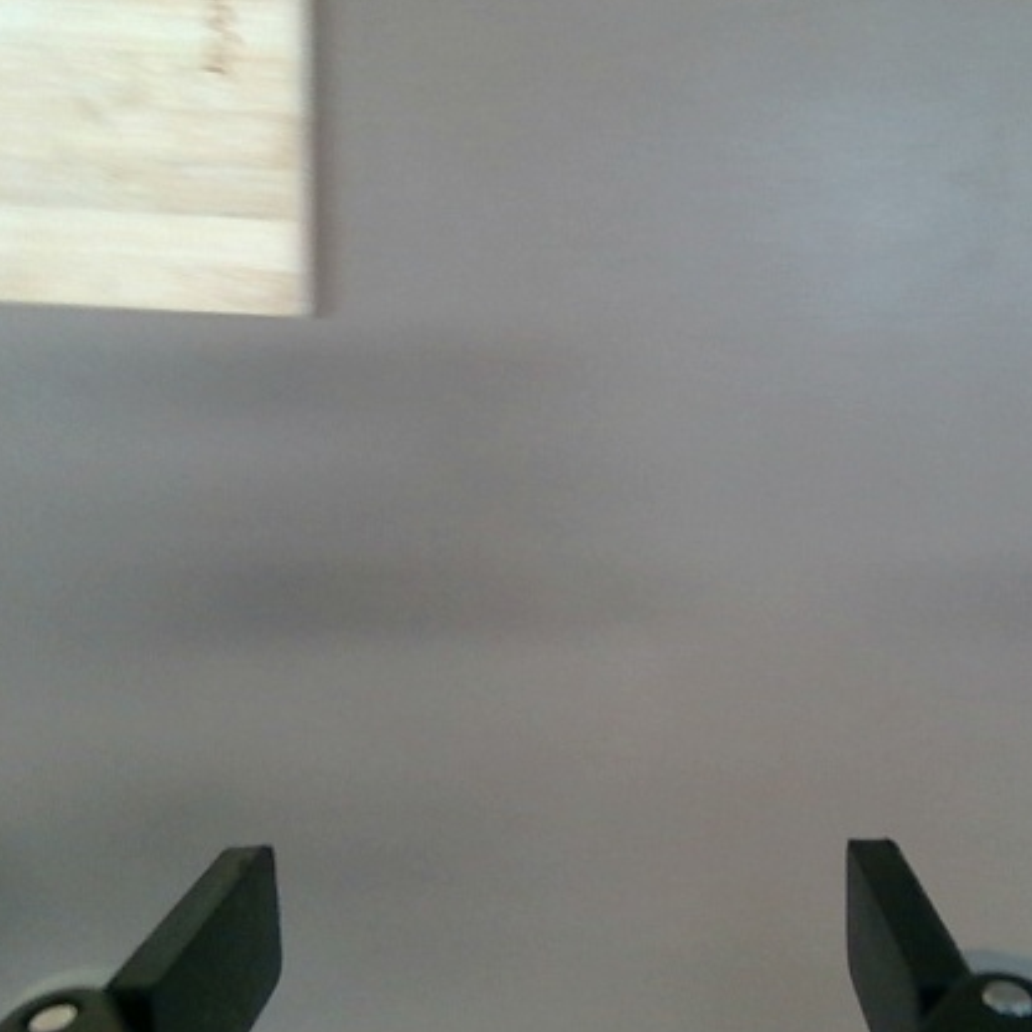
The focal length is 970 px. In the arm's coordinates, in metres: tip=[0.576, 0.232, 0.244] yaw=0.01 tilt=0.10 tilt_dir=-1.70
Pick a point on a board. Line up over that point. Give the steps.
Board: at (68, 83)
Going straight down, the gripper lands at: (602, 525)
Gap right in the image ≈ -0.194 m
Gap up in the image ≈ 0.174 m
Image right, in the arm's axes = (cos(yaw), sin(yaw)) = (cos(0.01), sin(0.01)) = (1.000, 0.010)
Image up, in the arm's axes = (-sin(yaw), cos(yaw)) = (-0.010, 1.000)
Move = gap right * image right + gap up * image up = -0.194 * (1.000, 0.010) + 0.174 * (-0.010, 1.000) = (-0.196, 0.172) m
Target = tip + move = (0.576, 0.232) + (-0.196, 0.172) = (0.380, 0.404) m
Distance to move = sqrt((-0.196)^2 + 0.172^2) = 0.261 m
Lined up to begin with (within 0.02 m)? 0.261 >= 0.02, so no
